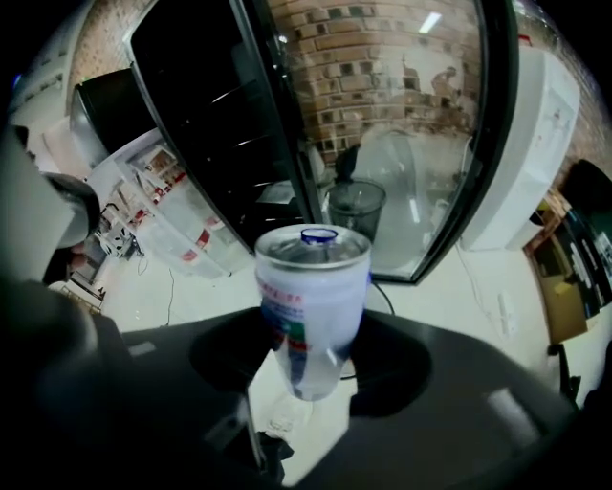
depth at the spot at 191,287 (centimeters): 79.7
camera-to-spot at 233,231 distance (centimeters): 55.6
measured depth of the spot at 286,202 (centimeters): 58.6
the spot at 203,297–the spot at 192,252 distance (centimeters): 32.1
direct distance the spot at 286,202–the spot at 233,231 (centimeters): 24.9
